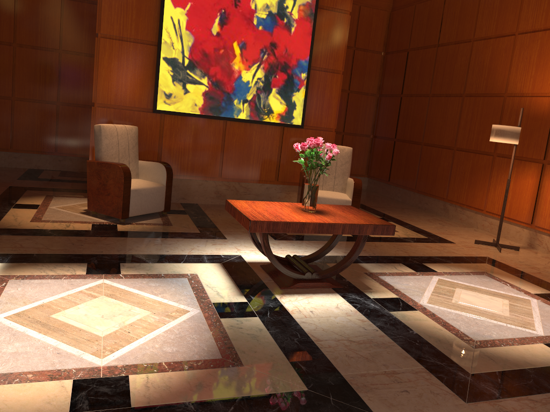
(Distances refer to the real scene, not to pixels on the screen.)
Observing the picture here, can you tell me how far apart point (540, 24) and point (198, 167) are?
4631 mm

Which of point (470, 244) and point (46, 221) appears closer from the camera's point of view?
point (46, 221)

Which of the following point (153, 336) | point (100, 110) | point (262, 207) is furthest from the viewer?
point (100, 110)

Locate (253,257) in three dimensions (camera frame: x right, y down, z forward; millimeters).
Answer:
(-188, 624, 4220)

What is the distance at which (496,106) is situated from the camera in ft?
21.3

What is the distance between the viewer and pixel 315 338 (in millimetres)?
2778

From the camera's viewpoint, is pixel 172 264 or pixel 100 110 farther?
pixel 100 110

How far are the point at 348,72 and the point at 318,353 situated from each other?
719 cm

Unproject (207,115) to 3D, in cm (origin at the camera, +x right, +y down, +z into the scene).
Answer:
(-85, -91, 602)

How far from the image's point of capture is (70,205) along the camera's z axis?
212 inches

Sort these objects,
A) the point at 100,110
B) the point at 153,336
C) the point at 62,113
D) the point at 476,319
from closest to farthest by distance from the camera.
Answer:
the point at 153,336, the point at 476,319, the point at 100,110, the point at 62,113

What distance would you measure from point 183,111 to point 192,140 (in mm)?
388

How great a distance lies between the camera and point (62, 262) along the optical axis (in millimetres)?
3553

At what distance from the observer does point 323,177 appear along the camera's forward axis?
242 inches

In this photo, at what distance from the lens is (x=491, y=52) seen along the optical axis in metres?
6.62

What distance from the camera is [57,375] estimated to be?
7.00 feet

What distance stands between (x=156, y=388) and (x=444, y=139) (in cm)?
640

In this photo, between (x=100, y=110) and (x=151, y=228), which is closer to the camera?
(x=151, y=228)

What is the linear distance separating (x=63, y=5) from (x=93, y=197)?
12.8 ft

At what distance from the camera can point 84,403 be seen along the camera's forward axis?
6.43 ft

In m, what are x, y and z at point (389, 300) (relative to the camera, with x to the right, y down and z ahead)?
(0.85, 0.84, 3.54)

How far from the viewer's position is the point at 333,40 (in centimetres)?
647

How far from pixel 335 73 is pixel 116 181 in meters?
3.38
